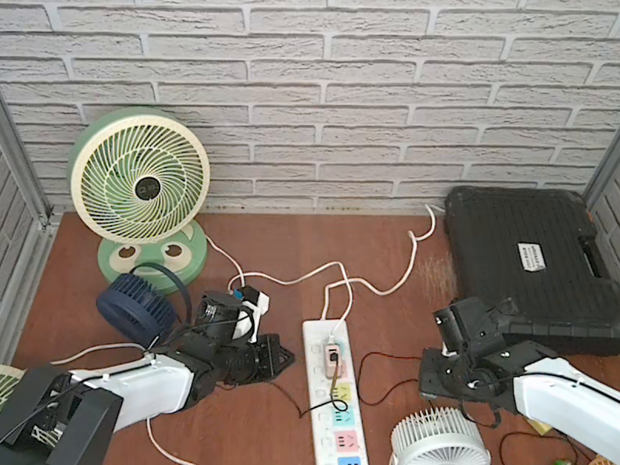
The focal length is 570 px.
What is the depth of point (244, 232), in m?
1.207
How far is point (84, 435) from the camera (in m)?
0.481
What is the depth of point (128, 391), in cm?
55.8
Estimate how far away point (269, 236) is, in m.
1.192
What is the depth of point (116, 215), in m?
0.943
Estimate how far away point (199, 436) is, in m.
0.911
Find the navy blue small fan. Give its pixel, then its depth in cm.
(134, 306), 92.4 cm
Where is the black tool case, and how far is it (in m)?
(534, 245), 1.079 m
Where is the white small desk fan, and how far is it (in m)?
(437, 452), 0.771 m
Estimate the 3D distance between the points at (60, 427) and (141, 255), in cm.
61.3
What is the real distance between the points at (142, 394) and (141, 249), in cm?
56.8
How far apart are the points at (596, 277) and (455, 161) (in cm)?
34.9
